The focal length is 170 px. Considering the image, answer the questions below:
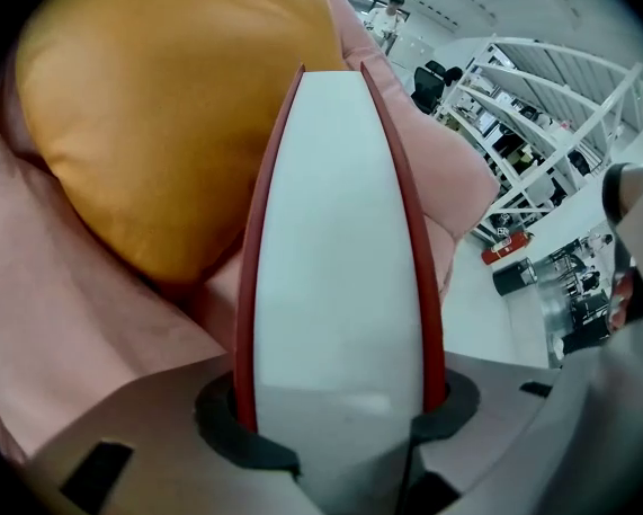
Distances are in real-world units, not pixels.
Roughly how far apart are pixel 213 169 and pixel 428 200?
0.328m

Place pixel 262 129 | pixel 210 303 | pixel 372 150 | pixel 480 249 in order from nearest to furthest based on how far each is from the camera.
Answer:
pixel 372 150
pixel 262 129
pixel 210 303
pixel 480 249

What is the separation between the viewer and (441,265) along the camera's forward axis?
10.63 inches

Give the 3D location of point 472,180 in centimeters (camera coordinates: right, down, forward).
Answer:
(26.8, -14.1, 22.4)

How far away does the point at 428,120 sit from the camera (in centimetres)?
22.2

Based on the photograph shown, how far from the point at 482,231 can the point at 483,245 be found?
0.567 ft

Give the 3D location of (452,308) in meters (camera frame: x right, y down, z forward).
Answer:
(0.773, 0.304, 0.821)

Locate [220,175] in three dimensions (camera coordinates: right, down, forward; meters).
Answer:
(-0.082, -0.065, 0.119)

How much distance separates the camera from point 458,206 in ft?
0.840

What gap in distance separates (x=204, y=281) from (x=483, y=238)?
1865 millimetres

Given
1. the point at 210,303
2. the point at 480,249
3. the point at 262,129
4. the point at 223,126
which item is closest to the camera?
the point at 223,126

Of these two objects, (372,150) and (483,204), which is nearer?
(372,150)

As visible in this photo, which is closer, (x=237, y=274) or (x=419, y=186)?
(x=237, y=274)

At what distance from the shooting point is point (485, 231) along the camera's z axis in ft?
3.546

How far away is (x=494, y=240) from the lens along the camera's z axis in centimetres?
105.0

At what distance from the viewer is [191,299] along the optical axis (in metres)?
0.159

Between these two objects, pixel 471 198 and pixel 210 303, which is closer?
pixel 210 303

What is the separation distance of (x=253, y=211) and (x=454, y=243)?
0.380m

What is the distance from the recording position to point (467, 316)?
32.44 inches

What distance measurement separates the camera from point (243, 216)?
0.545 ft

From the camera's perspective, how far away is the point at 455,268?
37.60 inches

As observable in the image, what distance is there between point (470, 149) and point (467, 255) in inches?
48.16

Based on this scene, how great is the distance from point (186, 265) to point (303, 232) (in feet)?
0.433
